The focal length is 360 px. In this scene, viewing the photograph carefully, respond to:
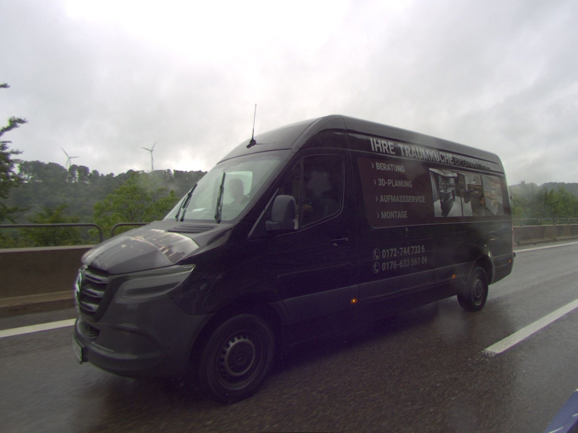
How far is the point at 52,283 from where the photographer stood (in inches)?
237

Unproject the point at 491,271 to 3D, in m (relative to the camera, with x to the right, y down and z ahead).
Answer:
(3.46, 0.91, 6.01)

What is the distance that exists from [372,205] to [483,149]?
3.14 metres

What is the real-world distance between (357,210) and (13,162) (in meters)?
18.4

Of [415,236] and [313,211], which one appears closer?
[313,211]

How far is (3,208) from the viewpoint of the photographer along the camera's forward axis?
13206 millimetres

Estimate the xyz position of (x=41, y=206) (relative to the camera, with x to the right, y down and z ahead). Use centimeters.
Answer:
(-874, -35, 1298)

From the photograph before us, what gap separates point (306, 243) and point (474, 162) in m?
3.85

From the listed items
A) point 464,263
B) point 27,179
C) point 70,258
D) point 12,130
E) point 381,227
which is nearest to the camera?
point 381,227

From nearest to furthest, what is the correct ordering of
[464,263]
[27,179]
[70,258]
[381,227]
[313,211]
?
[313,211]
[381,227]
[464,263]
[70,258]
[27,179]

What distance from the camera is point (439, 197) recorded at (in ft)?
15.9

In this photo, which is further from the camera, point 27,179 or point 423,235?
point 27,179

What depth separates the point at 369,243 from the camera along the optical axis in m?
3.88

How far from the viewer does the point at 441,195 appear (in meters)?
4.86

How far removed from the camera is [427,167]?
4.70 metres

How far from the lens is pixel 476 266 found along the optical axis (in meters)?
5.32

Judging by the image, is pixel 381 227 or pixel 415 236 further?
pixel 415 236

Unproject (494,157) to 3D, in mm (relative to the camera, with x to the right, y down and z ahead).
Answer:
(3563, -984, 6078)

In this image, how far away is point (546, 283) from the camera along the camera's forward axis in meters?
7.44

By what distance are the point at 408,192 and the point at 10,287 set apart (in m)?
6.11

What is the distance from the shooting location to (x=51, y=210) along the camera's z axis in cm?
1301

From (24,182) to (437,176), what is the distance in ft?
60.5

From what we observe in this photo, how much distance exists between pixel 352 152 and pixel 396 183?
85cm
